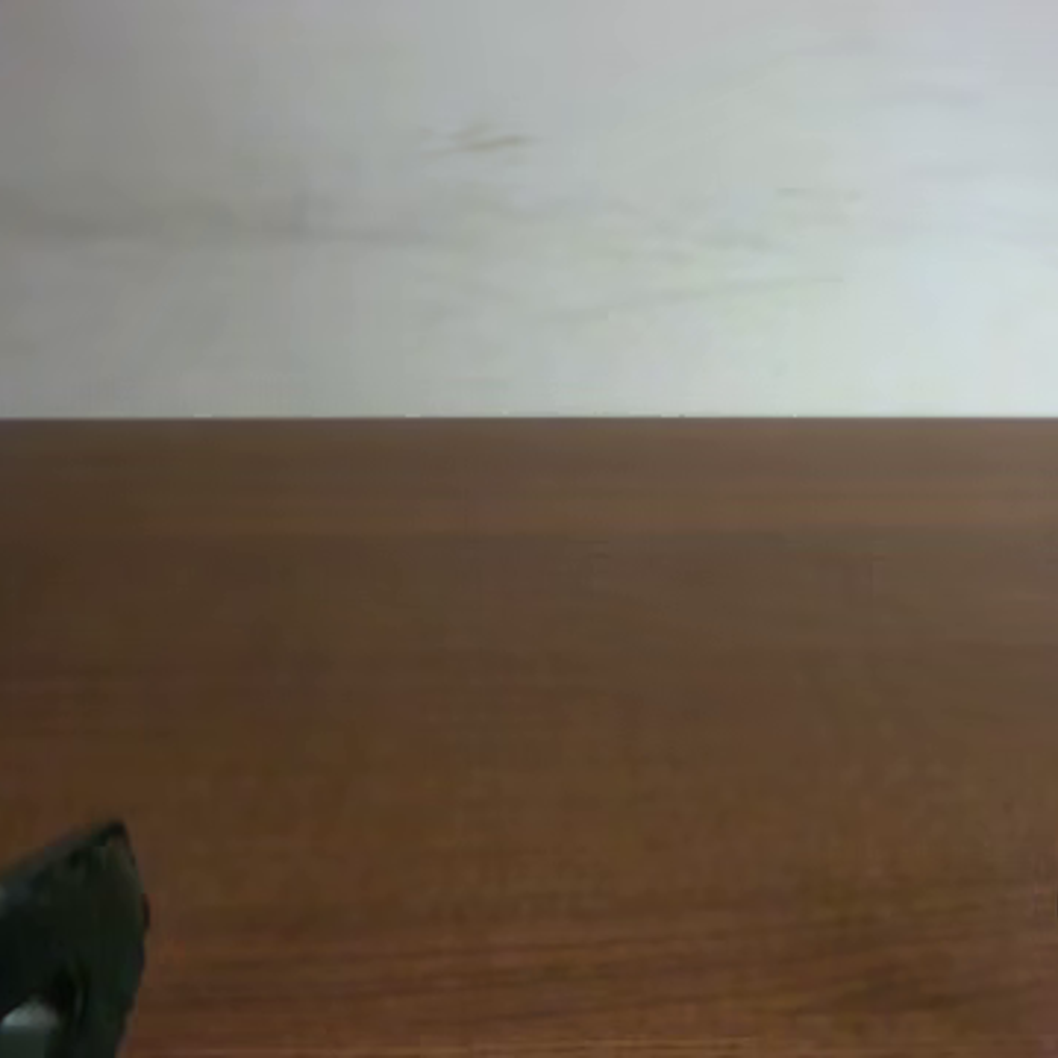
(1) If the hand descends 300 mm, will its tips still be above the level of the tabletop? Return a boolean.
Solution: False
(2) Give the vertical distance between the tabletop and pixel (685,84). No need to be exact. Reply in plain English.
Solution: Its height is 202 mm.
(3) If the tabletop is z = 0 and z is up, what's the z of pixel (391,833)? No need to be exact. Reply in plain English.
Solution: Its height is 0 mm.
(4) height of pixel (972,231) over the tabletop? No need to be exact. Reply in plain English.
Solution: Its height is 123 mm.
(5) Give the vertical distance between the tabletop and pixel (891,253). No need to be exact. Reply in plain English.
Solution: It's 109 mm up.
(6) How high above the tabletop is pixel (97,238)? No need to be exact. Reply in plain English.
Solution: Its height is 114 mm.
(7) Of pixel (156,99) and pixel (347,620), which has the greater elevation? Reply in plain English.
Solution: It's pixel (156,99).
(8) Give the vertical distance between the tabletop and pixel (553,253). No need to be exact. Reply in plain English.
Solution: Its height is 107 mm.
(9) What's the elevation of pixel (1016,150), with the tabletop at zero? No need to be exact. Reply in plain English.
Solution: Its height is 170 mm.
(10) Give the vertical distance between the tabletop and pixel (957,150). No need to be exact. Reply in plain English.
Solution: Its height is 169 mm.
